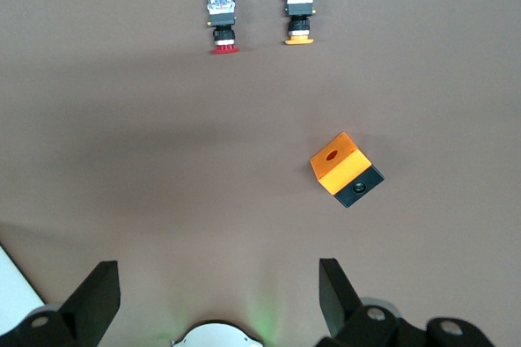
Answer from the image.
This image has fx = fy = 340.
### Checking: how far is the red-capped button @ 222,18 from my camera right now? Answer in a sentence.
I'd say 453 millimeters.

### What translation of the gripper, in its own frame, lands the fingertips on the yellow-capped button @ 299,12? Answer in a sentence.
It's 91 millimeters to the right, 196 millimeters up and 312 millimeters forward in the gripper's frame.

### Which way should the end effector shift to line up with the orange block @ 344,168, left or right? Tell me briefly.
Hmm, right.

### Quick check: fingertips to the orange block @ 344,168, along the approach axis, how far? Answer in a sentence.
That'd be 314 millimeters.

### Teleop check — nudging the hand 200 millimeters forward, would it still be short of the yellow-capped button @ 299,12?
Yes.

